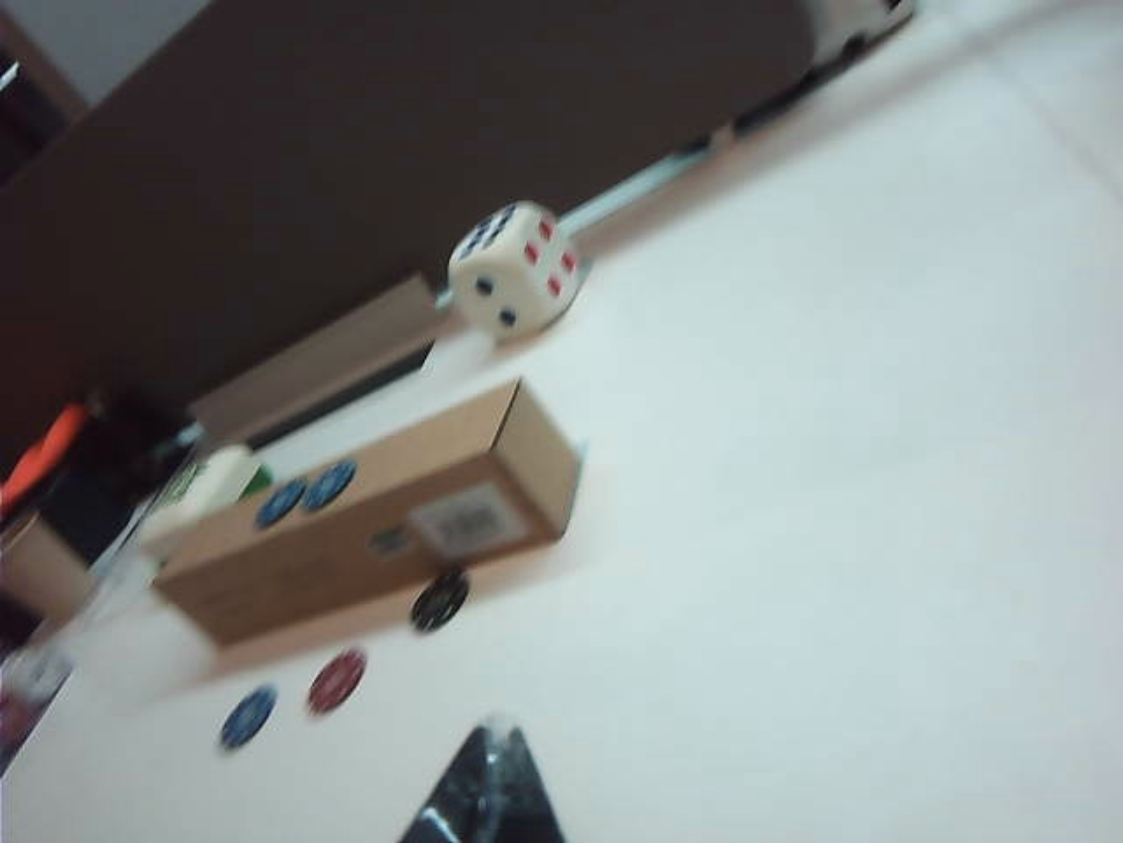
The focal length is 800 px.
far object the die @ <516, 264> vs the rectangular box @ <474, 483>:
die
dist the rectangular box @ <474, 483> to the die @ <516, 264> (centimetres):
26.2
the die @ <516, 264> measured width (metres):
0.109
